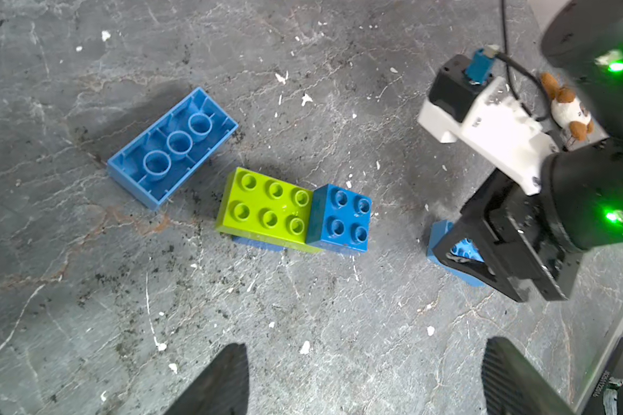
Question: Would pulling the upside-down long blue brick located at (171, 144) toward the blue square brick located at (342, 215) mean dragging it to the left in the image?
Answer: no

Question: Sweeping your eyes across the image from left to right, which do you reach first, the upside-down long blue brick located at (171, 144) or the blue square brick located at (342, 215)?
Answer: the upside-down long blue brick

